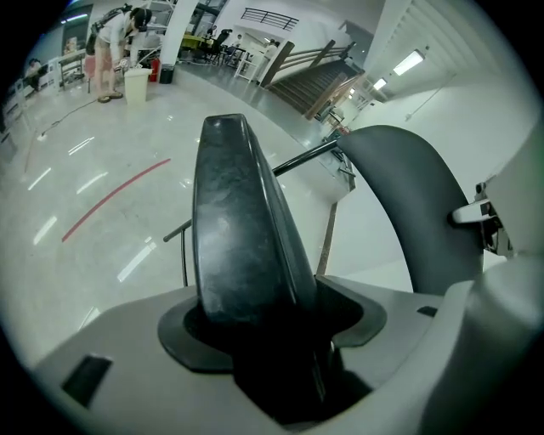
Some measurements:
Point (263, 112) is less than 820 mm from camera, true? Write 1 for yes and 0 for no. 0
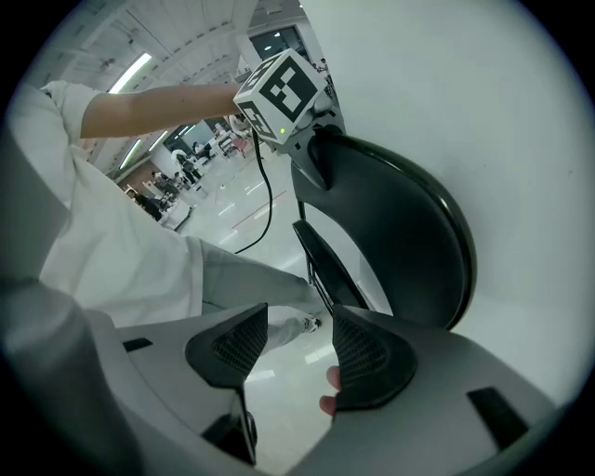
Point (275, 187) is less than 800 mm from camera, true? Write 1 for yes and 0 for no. 0
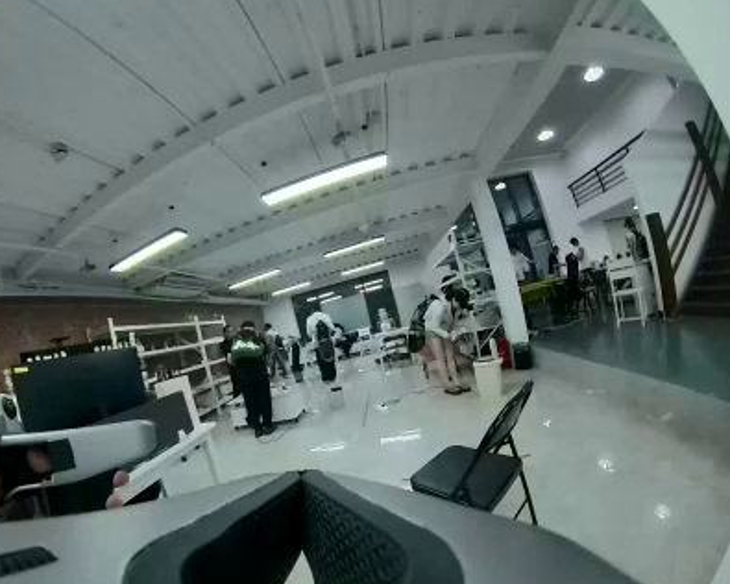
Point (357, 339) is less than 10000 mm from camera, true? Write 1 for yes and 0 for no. 1
